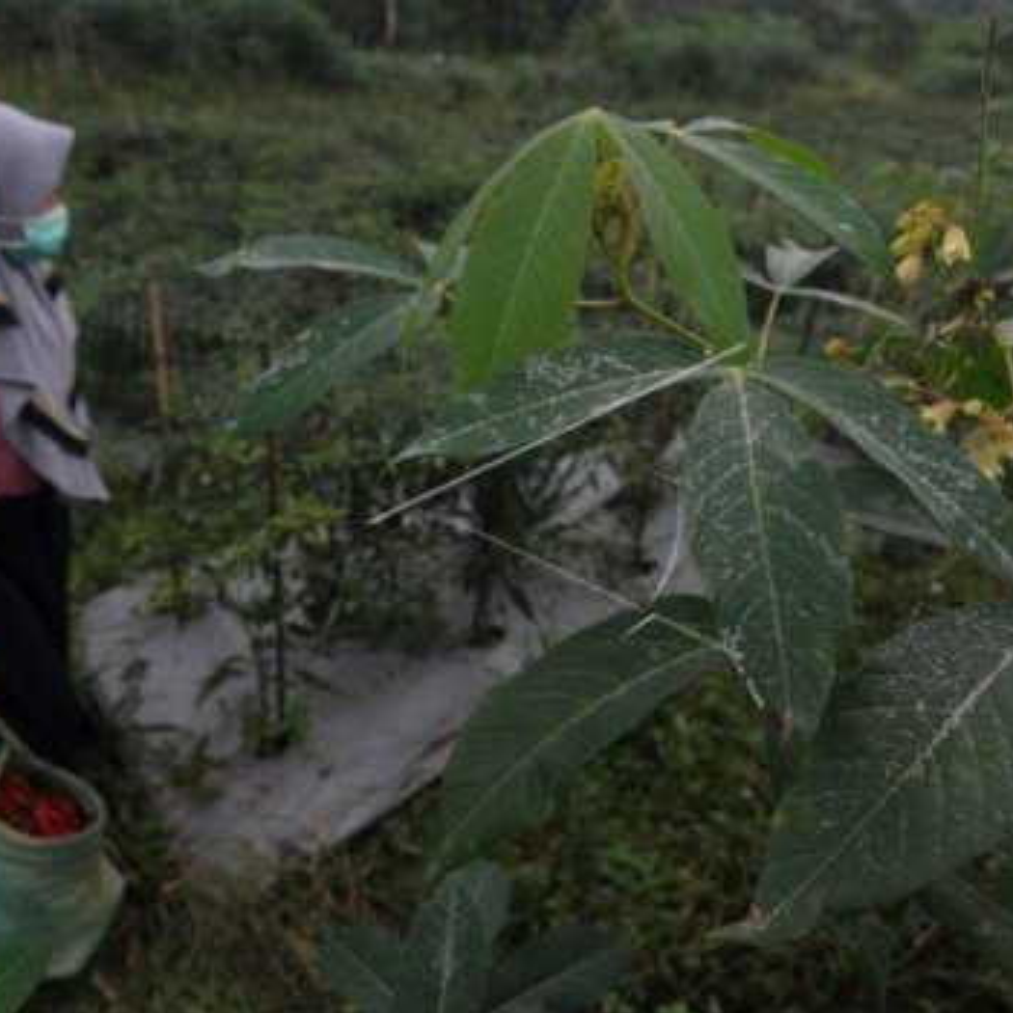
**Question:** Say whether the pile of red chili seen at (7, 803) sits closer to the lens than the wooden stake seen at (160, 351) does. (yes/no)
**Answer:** yes

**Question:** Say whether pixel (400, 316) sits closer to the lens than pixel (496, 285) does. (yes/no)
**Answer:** no

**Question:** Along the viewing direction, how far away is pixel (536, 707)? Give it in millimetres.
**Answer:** approx. 1030mm

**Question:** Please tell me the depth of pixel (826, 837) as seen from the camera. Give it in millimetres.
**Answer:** approx. 925mm

